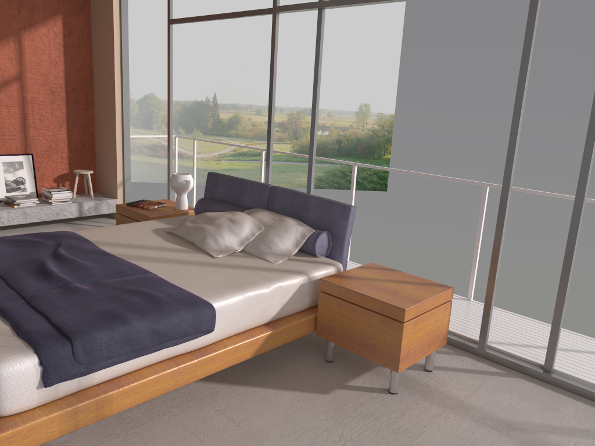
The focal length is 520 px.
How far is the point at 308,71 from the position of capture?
22977mm

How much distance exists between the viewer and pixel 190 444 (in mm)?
2484

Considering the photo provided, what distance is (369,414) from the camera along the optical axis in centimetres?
281

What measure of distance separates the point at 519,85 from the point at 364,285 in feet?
5.06

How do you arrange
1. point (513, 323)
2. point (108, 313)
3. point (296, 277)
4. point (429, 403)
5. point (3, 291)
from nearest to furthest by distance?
point (108, 313) → point (3, 291) → point (429, 403) → point (296, 277) → point (513, 323)

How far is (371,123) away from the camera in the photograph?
23837mm

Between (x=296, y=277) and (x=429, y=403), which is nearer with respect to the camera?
(x=429, y=403)

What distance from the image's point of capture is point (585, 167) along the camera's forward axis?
117 inches

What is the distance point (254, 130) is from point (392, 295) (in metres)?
21.0

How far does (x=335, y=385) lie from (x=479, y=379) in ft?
3.06

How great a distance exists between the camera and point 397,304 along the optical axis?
2.88m

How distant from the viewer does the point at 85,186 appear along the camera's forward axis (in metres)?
6.75

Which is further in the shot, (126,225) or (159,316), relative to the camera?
(126,225)

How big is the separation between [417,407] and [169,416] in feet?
4.46

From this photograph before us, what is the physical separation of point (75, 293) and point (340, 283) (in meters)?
1.50

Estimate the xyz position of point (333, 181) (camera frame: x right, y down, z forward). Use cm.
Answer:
(171, -196, 2428)

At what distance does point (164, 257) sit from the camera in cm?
345

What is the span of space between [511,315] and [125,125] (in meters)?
4.97

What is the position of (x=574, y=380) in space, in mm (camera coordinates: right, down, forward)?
(1722, 978, 3205)

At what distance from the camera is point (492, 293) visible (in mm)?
3421

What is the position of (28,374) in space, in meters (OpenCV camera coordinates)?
(-1.10, 0.62, 2.11)

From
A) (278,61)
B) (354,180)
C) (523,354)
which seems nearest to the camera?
(523,354)

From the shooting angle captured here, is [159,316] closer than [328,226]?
Yes
